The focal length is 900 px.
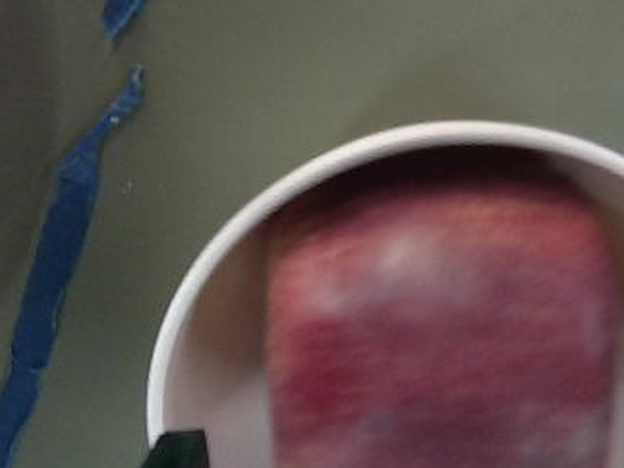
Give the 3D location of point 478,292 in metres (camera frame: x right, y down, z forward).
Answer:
(0.029, 0.010, 0.155)

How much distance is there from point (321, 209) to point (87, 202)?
74 millimetres

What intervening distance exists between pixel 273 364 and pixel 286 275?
0.055 ft

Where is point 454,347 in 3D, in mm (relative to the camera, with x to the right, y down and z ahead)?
(25, 20, 155)

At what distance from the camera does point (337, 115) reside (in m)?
0.21

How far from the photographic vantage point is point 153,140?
213mm

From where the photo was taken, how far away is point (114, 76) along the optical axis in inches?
8.20

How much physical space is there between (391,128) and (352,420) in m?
0.08

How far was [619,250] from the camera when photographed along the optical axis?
19.1cm

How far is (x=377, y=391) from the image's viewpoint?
156 millimetres

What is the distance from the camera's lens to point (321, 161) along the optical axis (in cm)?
17.0

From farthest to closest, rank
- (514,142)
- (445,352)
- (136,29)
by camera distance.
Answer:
1. (136,29)
2. (514,142)
3. (445,352)

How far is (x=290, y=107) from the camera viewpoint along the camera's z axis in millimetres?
210

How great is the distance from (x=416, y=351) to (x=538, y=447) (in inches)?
1.18

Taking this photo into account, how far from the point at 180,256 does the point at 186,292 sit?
0.06 metres

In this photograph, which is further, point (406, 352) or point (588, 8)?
point (588, 8)

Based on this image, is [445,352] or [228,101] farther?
[228,101]

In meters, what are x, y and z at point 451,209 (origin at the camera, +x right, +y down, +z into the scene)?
(0.025, -0.004, 0.158)

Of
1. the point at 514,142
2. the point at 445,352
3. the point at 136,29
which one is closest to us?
the point at 445,352

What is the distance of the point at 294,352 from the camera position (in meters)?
0.16

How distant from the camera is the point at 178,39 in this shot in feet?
0.67

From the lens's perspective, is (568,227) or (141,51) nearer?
(568,227)

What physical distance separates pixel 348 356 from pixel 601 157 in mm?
67
